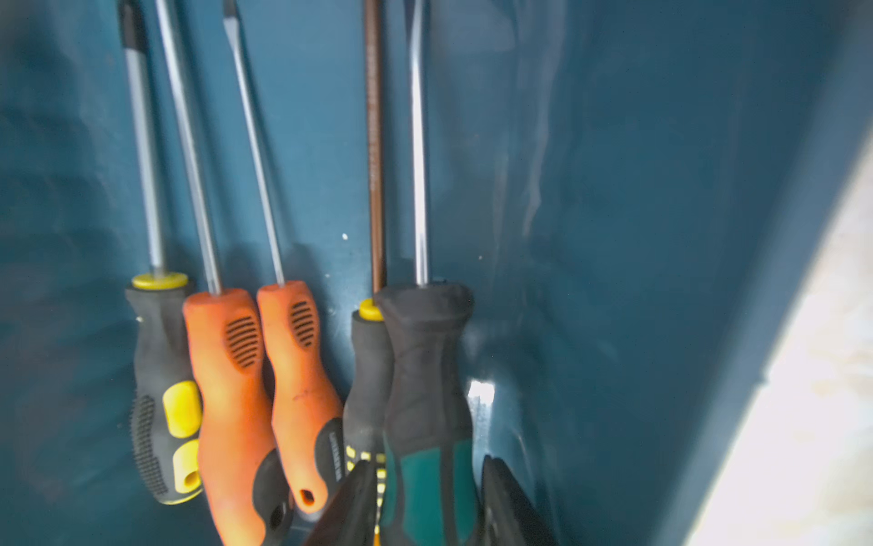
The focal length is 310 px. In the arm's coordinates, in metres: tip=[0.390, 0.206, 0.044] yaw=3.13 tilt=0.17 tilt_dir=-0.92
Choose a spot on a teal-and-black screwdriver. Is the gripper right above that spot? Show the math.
Teal-and-black screwdriver: pixel (426, 401)
Spot straight below the gripper: (440, 399)
Gap right in the picture ≈ 0.000 m
Gap up in the picture ≈ 0.030 m
Picture right, in the arm's axes = (cos(yaw), sin(yaw)) = (cos(3.13), sin(3.13)) = (-1.000, 0.012)
Picture up, in the arm's axes = (-sin(yaw), cos(yaw)) = (-0.012, -1.000)
Move = gap right × picture right + gap up × picture up = 0.000 × (-1.000, 0.012) + 0.030 × (-0.012, -1.000) = (0.000, -0.030) m
New position = tip + move = (0.390, 0.206) + (0.000, -0.030) = (0.390, 0.176) m
Distance to move = √(0.000² + (-0.030)²) = 0.030 m
Lined up (within 0.02 m)? 0.030 ≥ 0.02, so no
